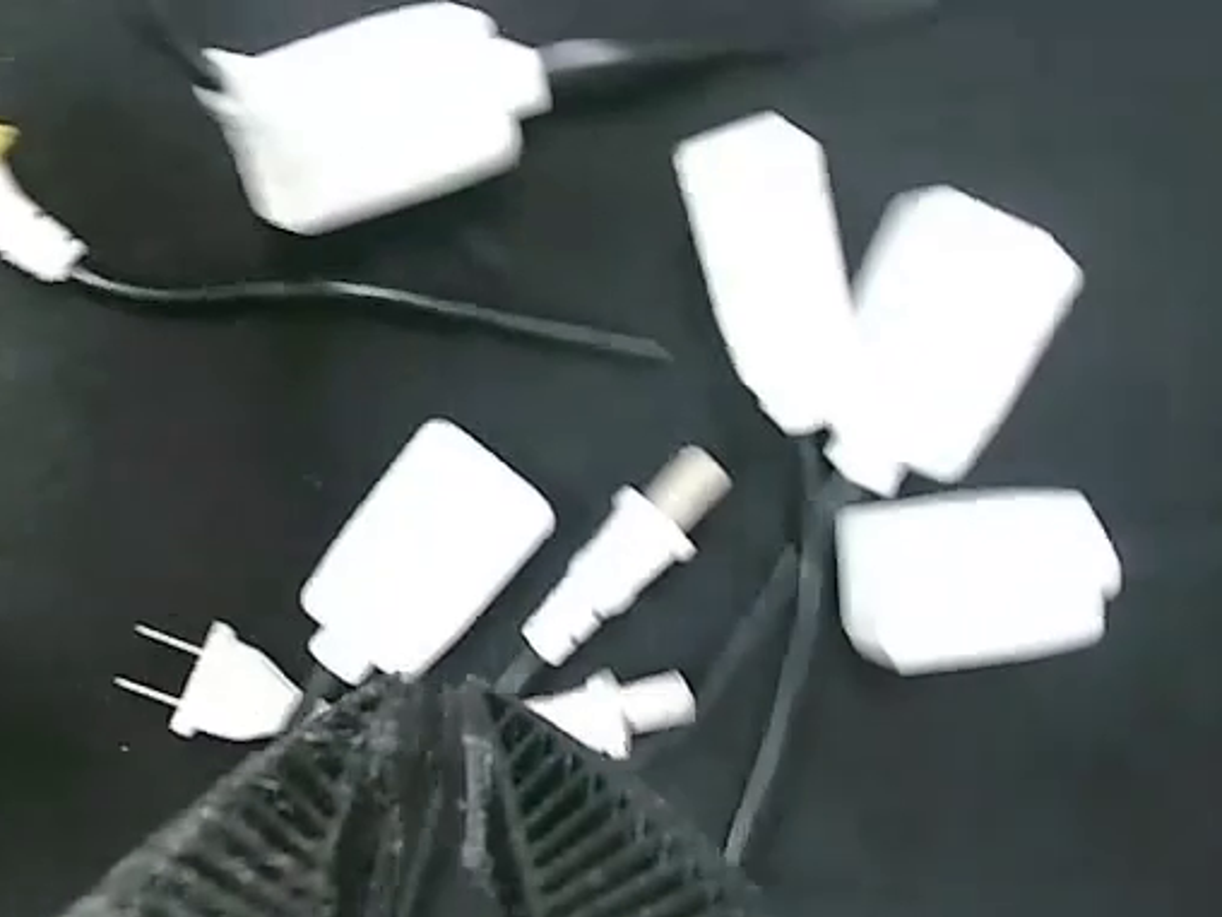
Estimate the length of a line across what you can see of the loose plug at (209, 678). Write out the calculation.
Actual size ≈ 2.3 cm
Endpoints: (171, 727), (239, 640)
Size in the image = √((239 - 171)² + (727 - 640)²) = 110 px
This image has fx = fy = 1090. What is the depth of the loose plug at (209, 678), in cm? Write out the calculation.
Distance from the camera = focal length × actual size / size in the image = 1090 × 2.3 / 110 = 22.8 cm
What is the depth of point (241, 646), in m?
0.236
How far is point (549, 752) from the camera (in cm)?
12.1
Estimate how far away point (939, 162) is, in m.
0.227
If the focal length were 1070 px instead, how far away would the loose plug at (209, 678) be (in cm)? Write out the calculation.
Distance from the camera = focal length × actual size / size in the image = 1070 × 2.3 / 110 = 22.4 cm
